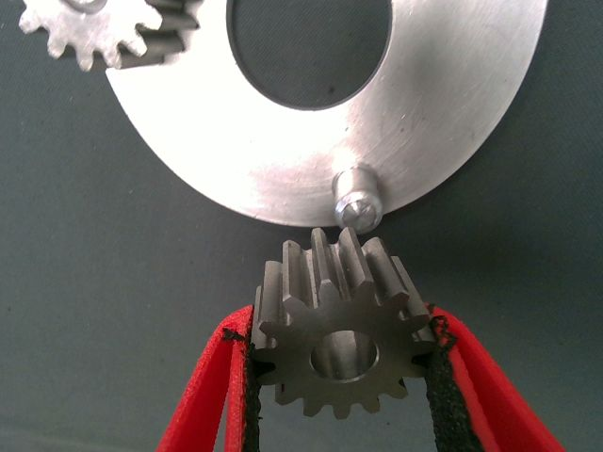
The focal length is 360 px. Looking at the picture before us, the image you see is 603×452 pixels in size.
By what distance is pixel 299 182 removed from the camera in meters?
0.132

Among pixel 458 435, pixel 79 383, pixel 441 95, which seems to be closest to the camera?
pixel 458 435

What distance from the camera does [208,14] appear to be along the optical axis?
0.109 m

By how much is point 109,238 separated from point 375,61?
130mm

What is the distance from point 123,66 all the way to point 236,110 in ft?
0.125

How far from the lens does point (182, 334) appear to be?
0.178 meters

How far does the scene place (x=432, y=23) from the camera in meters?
0.108

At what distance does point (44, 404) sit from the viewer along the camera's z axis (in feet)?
0.686

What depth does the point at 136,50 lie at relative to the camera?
0.089 metres

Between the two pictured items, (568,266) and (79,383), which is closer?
(568,266)

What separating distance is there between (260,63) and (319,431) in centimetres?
19.2

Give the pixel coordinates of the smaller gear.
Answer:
(339, 344)

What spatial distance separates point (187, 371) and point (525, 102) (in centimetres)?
19.5

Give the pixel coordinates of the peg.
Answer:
(357,200)

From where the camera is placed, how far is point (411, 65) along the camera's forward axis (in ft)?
0.373

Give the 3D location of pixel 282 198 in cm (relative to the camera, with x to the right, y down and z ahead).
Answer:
(-0.9, -0.8, 13.5)

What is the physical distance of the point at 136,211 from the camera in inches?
5.89

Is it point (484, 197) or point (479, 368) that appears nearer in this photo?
point (479, 368)

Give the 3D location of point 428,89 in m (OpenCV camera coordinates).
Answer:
(0.039, -0.042, 0.116)
